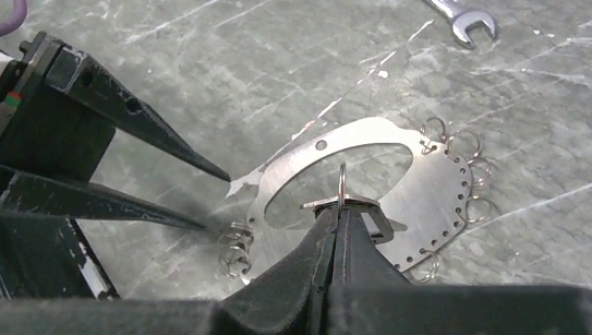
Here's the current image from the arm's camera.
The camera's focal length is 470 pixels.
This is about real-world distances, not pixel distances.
est. distance the spot at pixel 47,86 to the spot at pixel 349,93 = 20 cm
farthest of the spot at pixel 493,93 and the spot at pixel 328,3 = the spot at pixel 328,3
depth reading for the spot at pixel 146,85 = 43 cm
the spot at pixel 37,30 z distance from camera = 50 cm
nearer to lens (the spot at pixel 47,86 / the spot at pixel 250,115) = the spot at pixel 47,86
direct distance the spot at pixel 37,30–the spot at pixel 328,3 = 30 cm
camera depth of the spot at pixel 349,93 = 37 cm
the spot at pixel 146,85 / the spot at pixel 493,93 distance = 29 cm
